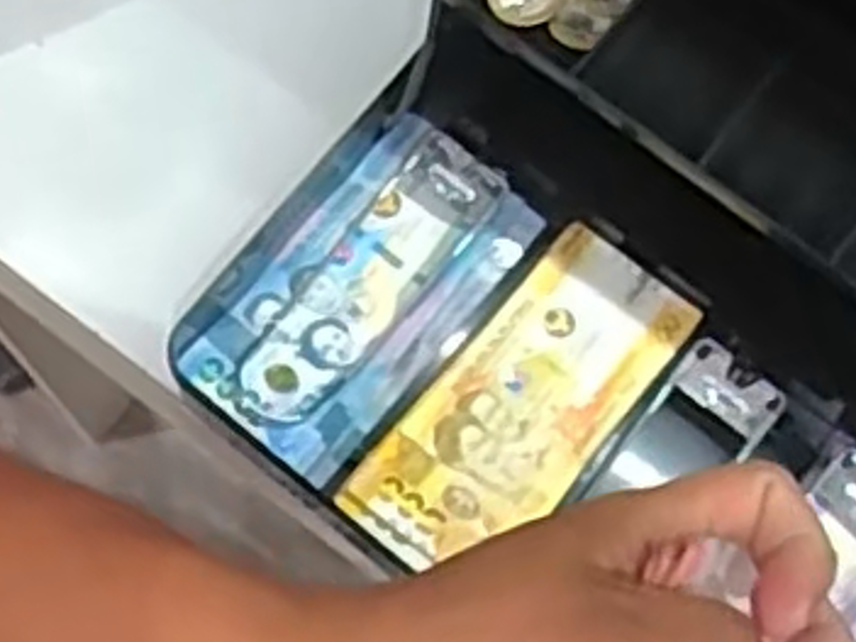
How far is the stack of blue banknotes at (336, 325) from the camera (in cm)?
59.6
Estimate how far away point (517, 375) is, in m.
0.562
